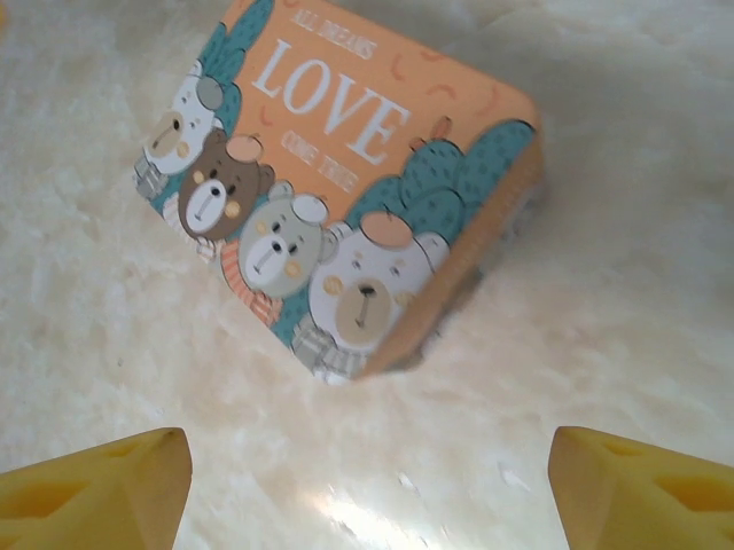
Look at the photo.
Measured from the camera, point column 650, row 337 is 0.19 metres away.
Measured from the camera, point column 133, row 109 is 0.37 metres away.
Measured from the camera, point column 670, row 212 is 0.19 metres away.
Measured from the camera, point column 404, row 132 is 0.17 metres away.
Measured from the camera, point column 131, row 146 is 0.36 metres away.
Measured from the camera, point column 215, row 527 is 0.27 metres away.
